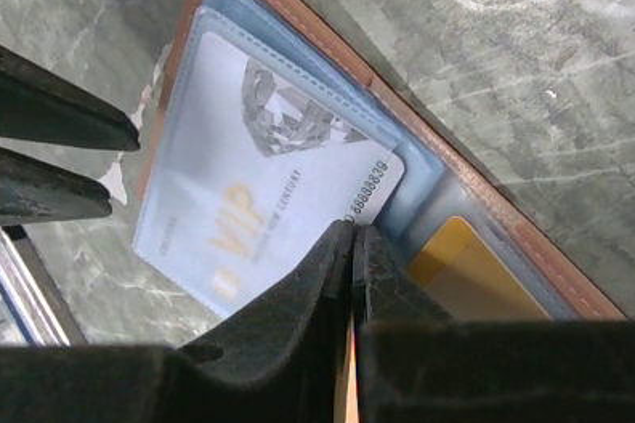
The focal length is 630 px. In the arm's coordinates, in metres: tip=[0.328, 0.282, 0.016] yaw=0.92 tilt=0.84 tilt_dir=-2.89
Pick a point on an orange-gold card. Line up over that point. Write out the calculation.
Orange-gold card: pixel (461, 257)
Where the gripper would land: (382, 220)
Gap right in the picture ≈ 0.026 m
Gap up in the picture ≈ 0.004 m
Picture right, in the arm's axes = (cos(yaw), sin(yaw)) = (cos(0.92), sin(0.92)) = (0.606, 0.796)
Picture up, in the arm's axes = (-sin(yaw), cos(yaw)) = (-0.796, 0.606)
Move = gap right · picture right + gap up · picture up = 0.026 · (0.606, 0.796) + 0.004 · (-0.796, 0.606) = (0.013, 0.023) m
New position = tip + move = (0.328, 0.282) + (0.013, 0.023) = (0.341, 0.305) m
Distance to move = √(0.013² + 0.023²) = 0.026 m
Lined up before moving (within 0.02 m)? 0.026 ≥ 0.02, so no
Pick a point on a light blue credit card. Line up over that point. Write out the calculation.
Light blue credit card: pixel (254, 197)
Where the gripper would land: (382, 220)
Gap right in the picture ≈ -0.030 m
Gap up in the picture ≈ 0.002 m
Picture right, in the arm's axes = (cos(yaw), sin(yaw)) = (cos(0.92), sin(0.92)) = (0.606, 0.796)
Picture up, in the arm's axes = (-sin(yaw), cos(yaw)) = (-0.796, 0.606)
Move = gap right · picture right + gap up · picture up = -0.030 · (0.606, 0.796) + 0.002 · (-0.796, 0.606) = (-0.020, -0.023) m
New position = tip + move = (0.328, 0.282) + (-0.020, -0.023) = (0.308, 0.259) m
Distance to move = √((-0.020)² + (-0.023)²) = 0.030 m
Lined up before moving (within 0.02 m)? 0.030 ≥ 0.02, so no
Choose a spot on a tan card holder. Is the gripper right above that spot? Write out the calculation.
Tan card holder: pixel (385, 92)
Where the gripper would land: (382, 220)
Gap right in the picture ≈ 0.001 m
Gap up in the picture ≈ 0.033 m
Picture right, in the arm's axes = (cos(yaw), sin(yaw)) = (cos(0.92), sin(0.92)) = (0.606, 0.796)
Picture up, in the arm's axes = (-sin(yaw), cos(yaw)) = (-0.796, 0.606)
Move = gap right · picture right + gap up · picture up = 0.001 · (0.606, 0.796) + 0.033 · (-0.796, 0.606) = (-0.026, 0.021) m
New position = tip + move = (0.328, 0.282) + (-0.026, 0.021) = (0.302, 0.303) m
Distance to move = √((-0.026)² + 0.021²) = 0.033 m
Lined up (within 0.02 m)? 0.033 ≥ 0.02, so no
